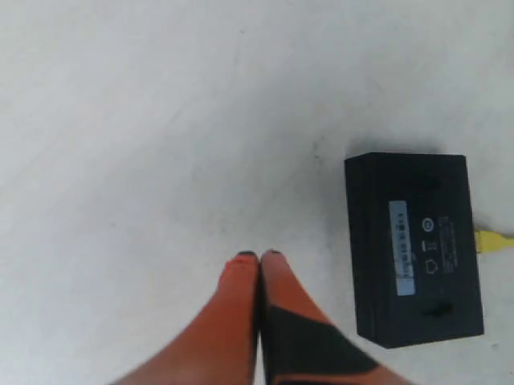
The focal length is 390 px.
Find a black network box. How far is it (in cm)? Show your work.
Position in the image: (416, 284)
Edge pixels: (405, 154), (421, 342)
Span in pixels = sqrt((421 - 405)^2 + (342 - 154)^2) = 189 px
Physical span: about 8.1 cm
Depth = focal length * physical span / span in pixels = 390 * 8.1 / 189 = 16.7 cm
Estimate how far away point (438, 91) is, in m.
0.21
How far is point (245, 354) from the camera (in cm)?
6.7
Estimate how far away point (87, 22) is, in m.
0.16
